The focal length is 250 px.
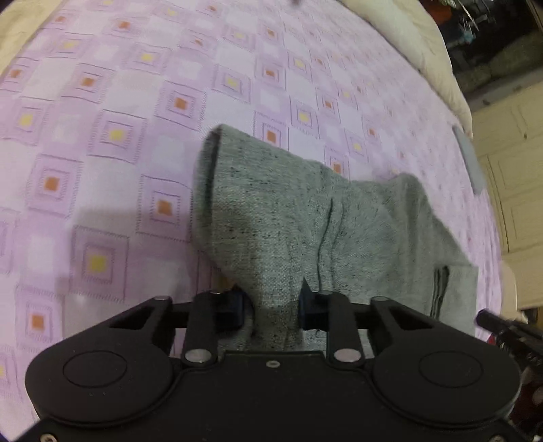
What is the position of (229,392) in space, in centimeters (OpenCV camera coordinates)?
(-1.0, 3.7, 5.0)

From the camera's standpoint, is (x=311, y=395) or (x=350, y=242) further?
(x=350, y=242)

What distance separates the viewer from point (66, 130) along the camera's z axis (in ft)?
0.399

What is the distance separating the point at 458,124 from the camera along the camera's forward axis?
85.4 cm

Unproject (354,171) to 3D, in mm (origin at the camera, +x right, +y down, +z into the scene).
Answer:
(92, -65, 275)

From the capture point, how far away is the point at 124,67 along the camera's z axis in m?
0.151

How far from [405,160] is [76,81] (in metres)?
0.438

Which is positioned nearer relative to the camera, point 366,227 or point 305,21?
point 366,227

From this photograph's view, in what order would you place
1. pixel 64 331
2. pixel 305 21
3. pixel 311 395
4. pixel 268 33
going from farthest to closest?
pixel 305 21, pixel 268 33, pixel 64 331, pixel 311 395

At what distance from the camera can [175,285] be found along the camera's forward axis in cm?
15.0

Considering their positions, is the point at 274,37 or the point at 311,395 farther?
the point at 274,37

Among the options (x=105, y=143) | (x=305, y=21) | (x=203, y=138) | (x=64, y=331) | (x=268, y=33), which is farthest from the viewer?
(x=305, y=21)

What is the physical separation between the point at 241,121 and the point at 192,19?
0.483ft

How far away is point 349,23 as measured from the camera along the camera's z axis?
45.6 centimetres

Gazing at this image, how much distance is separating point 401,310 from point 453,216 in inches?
21.08

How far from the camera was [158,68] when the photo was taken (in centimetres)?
16.8

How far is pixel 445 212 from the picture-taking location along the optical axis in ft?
1.466

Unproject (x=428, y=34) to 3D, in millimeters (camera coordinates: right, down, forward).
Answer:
(749, -940, 793)

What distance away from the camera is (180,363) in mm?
60

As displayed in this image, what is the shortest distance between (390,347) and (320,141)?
0.752 ft

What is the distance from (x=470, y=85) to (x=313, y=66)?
2.591 meters

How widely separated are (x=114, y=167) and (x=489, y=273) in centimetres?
100.1

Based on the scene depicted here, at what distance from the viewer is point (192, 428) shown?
0.039 meters
